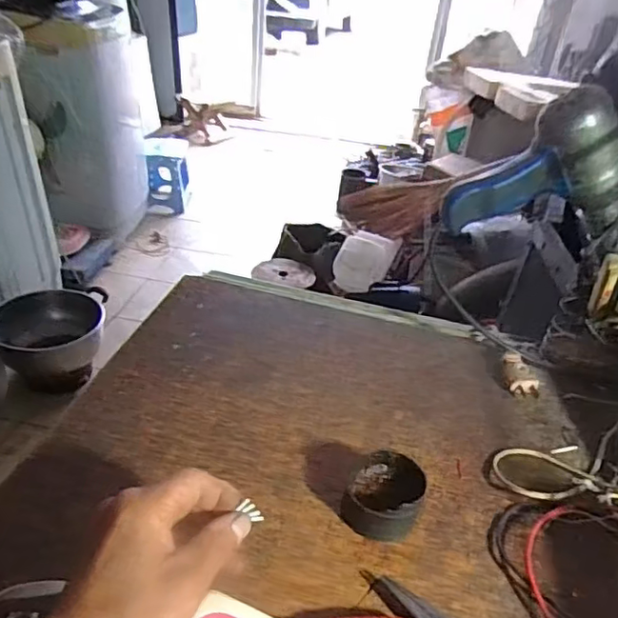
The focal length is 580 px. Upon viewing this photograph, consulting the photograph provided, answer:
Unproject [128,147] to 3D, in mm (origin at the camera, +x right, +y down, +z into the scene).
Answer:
(-672, -577, 2248)

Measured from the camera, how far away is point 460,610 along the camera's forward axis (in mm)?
375

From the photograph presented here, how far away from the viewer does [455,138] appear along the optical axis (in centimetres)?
261.0

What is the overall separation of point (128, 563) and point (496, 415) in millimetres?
389

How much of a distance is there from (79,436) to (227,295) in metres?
0.267

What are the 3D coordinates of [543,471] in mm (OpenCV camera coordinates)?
(201, 142, 498)

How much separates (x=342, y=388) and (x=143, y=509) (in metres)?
0.299

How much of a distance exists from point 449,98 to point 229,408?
231.5 cm

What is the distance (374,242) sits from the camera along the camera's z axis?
1.978m

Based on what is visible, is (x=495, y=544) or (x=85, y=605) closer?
(x=85, y=605)

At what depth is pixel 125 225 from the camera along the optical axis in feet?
7.532

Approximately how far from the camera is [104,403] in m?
0.507

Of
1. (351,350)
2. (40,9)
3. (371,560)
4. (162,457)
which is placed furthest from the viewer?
(40,9)

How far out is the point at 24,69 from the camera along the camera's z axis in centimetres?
176.1

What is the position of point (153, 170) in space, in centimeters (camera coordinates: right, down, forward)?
(-67.7, -57.5, 262.6)

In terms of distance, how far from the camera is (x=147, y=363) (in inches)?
22.04

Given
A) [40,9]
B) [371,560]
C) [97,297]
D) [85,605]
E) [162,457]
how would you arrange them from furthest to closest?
[40,9], [97,297], [162,457], [371,560], [85,605]

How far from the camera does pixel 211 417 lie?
510 mm

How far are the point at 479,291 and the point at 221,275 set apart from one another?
4.232 ft

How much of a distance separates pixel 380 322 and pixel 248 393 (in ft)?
0.671

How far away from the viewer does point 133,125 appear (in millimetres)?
2316

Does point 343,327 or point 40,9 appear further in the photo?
point 40,9

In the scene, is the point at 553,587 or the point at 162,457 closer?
the point at 553,587
